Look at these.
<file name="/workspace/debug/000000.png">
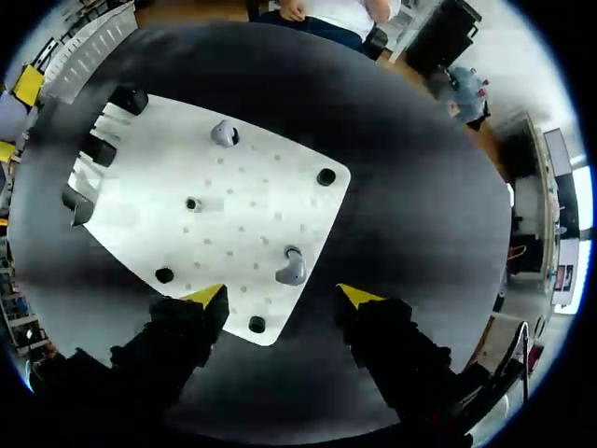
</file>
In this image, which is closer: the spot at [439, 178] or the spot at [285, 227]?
spot at [285, 227]
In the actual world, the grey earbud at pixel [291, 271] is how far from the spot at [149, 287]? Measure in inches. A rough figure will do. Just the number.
5
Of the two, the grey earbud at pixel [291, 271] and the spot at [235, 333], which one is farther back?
spot at [235, 333]
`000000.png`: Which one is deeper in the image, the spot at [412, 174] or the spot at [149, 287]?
spot at [412, 174]
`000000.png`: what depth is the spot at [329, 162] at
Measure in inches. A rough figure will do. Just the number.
6
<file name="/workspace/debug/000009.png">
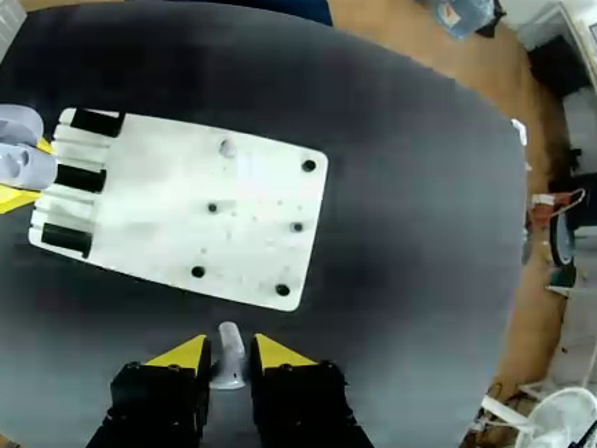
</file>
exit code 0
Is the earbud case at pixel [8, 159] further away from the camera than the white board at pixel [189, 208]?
Nope.
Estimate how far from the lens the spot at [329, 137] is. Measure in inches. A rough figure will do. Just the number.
12
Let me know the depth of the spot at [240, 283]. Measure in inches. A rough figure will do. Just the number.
10
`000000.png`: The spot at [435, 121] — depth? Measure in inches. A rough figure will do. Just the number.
7
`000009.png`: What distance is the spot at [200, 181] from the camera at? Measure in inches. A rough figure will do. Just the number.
10
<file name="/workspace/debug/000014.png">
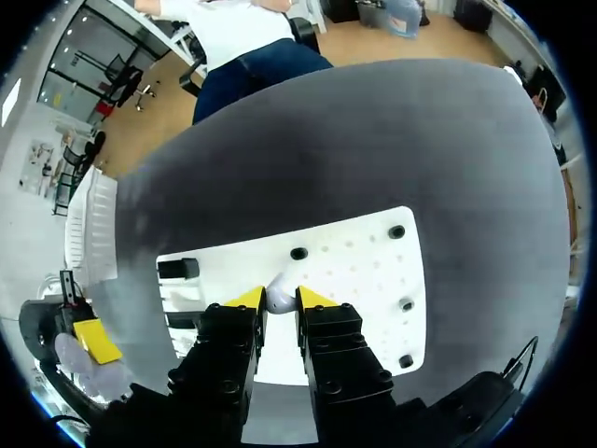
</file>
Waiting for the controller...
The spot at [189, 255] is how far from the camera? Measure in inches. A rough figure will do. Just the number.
8
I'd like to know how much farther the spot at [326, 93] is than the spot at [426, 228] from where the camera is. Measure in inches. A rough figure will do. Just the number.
2
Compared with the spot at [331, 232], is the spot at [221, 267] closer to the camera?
Nope.
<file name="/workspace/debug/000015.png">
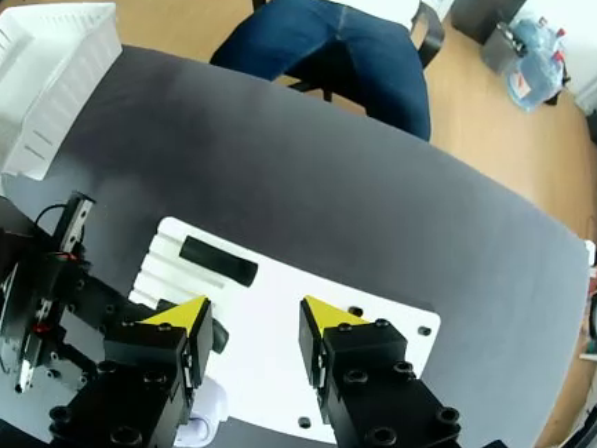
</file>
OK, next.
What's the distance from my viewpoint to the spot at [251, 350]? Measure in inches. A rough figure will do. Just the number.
10
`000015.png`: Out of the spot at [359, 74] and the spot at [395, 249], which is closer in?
spot at [395, 249]
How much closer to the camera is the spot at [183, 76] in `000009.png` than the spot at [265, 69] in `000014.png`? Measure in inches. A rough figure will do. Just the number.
10
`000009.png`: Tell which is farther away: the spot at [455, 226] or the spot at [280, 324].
spot at [455, 226]
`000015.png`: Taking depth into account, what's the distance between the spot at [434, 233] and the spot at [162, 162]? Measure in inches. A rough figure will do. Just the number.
12
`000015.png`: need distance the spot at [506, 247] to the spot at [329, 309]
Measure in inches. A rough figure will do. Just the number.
13
